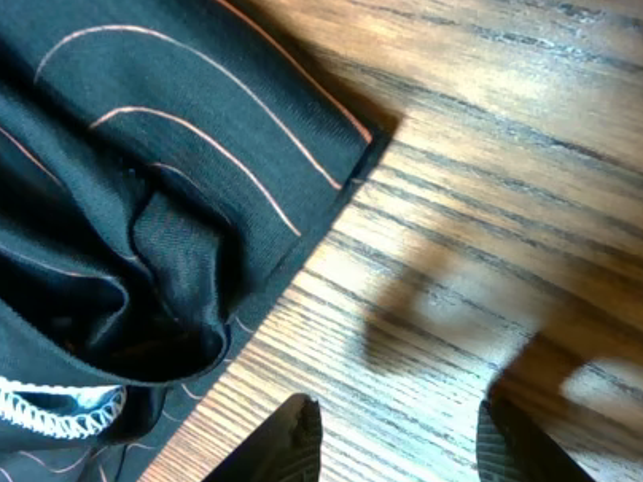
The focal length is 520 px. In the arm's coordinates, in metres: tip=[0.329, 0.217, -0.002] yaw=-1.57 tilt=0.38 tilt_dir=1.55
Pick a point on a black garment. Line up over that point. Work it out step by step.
Black garment: pixel (132, 156)
Where the gripper would land: (413, 393)
Offset right in the picture ≈ -0.053 m
Offset up in the picture ≈ 0.045 m
Picture right, in the arm's axes = (cos(yaw), sin(yaw)) = (cos(-1.57), sin(-1.57)) = (0.001, -1.000)
Picture up, in the arm's axes = (-sin(yaw), cos(yaw)) = (1.000, 0.001)
Move = offset right · picture right + offset up · picture up = -0.053 · (0.001, -1.000) + 0.045 · (1.000, 0.001) = (0.045, 0.053) m
Target = tip + move = (0.329, 0.217) + (0.045, 0.053) = (0.374, 0.270) m
Length of the move = √(0.045² + 0.053²) = 0.070 m
Lined up already (within 0.02 m)? 0.070 ≥ 0.02, so no
